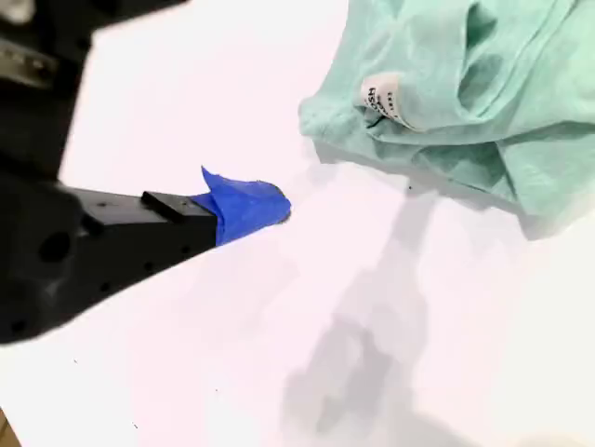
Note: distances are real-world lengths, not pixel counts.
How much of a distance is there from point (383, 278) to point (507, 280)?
47 mm

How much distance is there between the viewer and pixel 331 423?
0.541ft

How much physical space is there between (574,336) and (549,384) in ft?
0.058

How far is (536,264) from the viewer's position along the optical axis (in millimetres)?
135

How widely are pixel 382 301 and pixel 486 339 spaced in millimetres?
41

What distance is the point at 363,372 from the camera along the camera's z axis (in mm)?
163

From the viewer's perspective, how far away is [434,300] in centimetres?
15.3

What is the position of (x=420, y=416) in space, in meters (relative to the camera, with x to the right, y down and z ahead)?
(0.036, 0.079, 0.145)

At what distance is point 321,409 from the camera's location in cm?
17.0

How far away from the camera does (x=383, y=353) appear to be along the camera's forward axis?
160 millimetres

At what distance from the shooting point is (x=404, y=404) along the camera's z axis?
0.149 metres

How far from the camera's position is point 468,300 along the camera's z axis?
0.480ft

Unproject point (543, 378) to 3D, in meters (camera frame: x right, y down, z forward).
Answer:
(0.070, 0.056, 0.128)

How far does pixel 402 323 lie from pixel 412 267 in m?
0.024

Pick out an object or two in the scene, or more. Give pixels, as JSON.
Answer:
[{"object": "tshirt", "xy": [465, 93]}]
